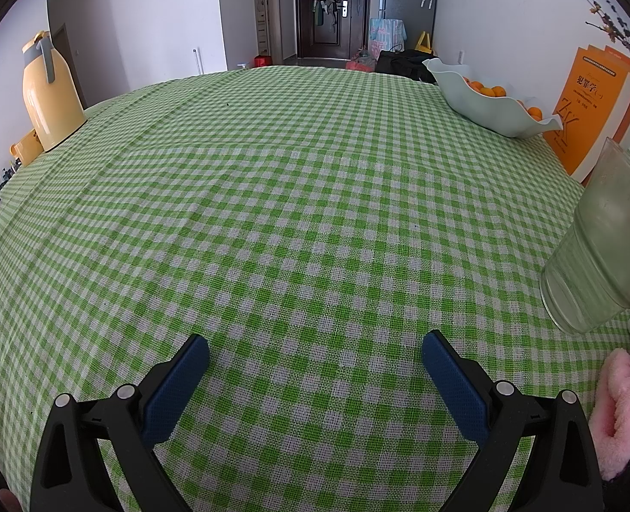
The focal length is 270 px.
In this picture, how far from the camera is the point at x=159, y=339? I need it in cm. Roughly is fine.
around 12 cm
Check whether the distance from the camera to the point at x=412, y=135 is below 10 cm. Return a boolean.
false
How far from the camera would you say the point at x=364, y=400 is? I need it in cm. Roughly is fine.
around 10 cm
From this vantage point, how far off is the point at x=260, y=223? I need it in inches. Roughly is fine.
around 6 in
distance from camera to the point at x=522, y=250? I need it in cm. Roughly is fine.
around 15 cm
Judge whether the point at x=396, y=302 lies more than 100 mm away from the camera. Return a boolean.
true
